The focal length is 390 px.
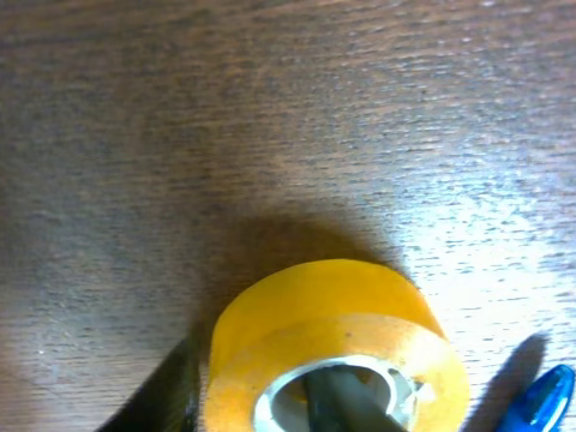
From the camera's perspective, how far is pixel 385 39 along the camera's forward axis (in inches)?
2.68

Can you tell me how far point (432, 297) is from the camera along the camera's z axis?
9.3 centimetres

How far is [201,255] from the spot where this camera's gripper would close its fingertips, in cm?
3.0

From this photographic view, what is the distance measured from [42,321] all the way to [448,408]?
0.095 meters

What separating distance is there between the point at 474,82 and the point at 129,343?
96 mm

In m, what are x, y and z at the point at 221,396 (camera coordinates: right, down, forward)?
(-0.013, 0.035, 0.075)

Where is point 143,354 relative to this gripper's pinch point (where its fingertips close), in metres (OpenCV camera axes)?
(-0.029, 0.001, 0.003)

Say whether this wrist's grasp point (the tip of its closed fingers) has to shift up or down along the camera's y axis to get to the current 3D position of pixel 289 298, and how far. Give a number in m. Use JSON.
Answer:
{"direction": "up", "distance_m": 0.018}

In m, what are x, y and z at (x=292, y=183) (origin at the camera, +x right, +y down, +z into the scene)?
(0.001, -0.007, 0.079)

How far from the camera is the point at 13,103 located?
69 millimetres

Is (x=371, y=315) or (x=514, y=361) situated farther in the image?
(x=514, y=361)

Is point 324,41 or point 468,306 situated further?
point 468,306

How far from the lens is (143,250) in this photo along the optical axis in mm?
84

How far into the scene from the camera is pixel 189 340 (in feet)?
0.294

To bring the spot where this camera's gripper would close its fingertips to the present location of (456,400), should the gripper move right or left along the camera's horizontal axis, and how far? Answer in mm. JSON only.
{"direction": "right", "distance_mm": 42}

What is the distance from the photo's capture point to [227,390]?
0.243 feet

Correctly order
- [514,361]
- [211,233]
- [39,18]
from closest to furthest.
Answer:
[39,18] < [211,233] < [514,361]

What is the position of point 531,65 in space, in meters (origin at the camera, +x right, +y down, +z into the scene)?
(0.042, -0.026, 0.072)

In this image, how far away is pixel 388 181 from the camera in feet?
0.262

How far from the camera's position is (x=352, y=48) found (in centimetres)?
6.9

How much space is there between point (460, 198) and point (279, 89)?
43 mm

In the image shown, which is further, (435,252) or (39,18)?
(435,252)

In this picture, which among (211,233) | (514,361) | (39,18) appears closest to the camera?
(39,18)

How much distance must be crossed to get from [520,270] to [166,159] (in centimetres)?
8.1

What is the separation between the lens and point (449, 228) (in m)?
0.085

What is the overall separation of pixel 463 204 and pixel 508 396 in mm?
62
